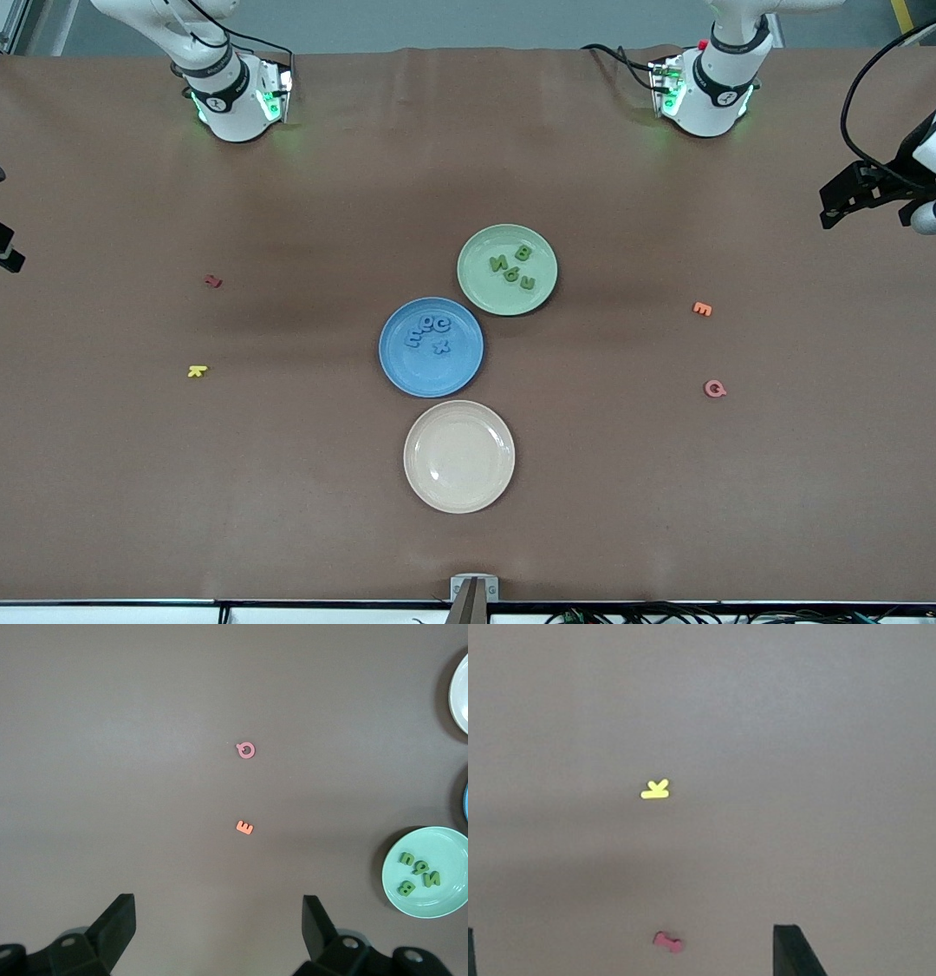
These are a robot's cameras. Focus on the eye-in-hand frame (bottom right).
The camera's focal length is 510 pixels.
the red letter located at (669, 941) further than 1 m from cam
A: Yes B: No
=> B: No
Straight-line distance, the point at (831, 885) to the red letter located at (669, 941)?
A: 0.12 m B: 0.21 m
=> B: 0.21 m
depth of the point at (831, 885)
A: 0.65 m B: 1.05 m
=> A: 0.65 m
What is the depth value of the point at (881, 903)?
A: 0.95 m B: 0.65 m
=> B: 0.65 m
